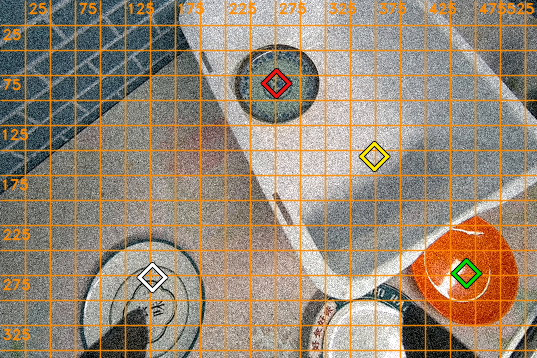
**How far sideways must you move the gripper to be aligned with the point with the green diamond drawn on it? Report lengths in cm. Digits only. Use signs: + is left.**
-29.8

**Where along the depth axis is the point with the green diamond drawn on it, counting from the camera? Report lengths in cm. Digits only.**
39.4

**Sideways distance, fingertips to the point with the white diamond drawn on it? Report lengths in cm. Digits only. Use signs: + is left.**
18.0

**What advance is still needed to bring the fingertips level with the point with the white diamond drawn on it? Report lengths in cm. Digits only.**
23.0

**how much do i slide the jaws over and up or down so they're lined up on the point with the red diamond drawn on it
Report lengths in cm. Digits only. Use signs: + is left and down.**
(-1.3, -0.4)

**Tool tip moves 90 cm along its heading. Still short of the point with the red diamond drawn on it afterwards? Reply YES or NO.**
NO.

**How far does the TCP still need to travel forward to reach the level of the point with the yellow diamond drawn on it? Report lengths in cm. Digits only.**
34.6

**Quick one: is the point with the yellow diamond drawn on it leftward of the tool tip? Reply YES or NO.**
NO.

